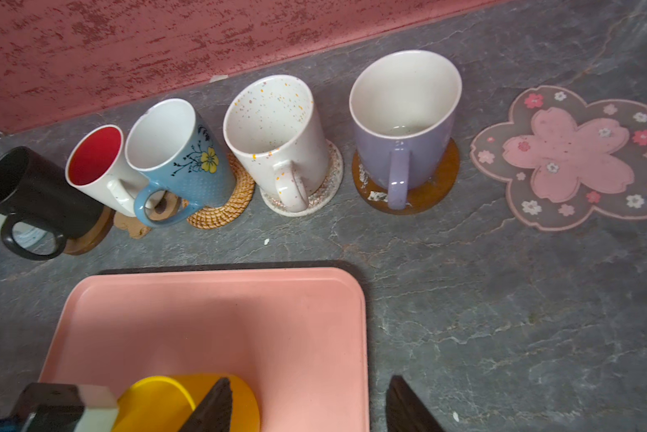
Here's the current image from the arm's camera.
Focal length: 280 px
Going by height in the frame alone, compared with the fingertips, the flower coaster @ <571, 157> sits higher.
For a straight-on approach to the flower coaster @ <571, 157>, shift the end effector 256mm right and 30mm up.
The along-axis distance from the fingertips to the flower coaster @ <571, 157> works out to 202mm.
